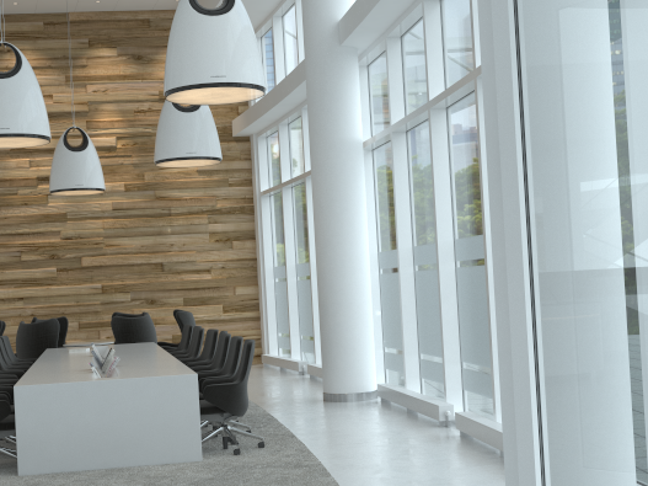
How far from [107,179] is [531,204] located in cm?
1683

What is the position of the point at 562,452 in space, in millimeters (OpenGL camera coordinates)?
(839, -737, -3869)

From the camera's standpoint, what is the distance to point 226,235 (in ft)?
66.9

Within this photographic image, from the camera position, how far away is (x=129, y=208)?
20045 mm

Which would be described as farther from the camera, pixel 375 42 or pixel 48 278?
pixel 48 278

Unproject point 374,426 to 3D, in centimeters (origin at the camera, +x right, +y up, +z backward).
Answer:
(50, -181, -1076)

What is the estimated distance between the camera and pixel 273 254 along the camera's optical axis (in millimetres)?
20165

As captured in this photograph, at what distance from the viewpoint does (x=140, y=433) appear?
8.90 metres

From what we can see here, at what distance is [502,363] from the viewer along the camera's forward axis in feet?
13.3

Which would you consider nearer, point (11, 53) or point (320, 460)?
point (320, 460)

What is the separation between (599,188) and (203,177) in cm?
1692

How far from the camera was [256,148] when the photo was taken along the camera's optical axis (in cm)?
2031

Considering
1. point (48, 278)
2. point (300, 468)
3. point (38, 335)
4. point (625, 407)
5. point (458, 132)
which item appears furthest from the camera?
point (48, 278)

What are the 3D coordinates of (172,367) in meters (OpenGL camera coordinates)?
(-1.40, -1.15, -9.98)

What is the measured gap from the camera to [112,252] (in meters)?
20.0

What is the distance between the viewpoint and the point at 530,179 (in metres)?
3.95

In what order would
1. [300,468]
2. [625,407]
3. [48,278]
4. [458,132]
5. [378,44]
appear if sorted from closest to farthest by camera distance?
[625,407] → [300,468] → [458,132] → [378,44] → [48,278]

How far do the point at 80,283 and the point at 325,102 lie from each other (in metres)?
8.38

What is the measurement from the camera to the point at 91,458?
28.9 ft

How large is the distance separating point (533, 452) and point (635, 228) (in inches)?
34.3

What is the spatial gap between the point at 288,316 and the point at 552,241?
14944 mm

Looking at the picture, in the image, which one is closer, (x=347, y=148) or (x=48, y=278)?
(x=347, y=148)

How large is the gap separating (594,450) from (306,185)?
13574 millimetres
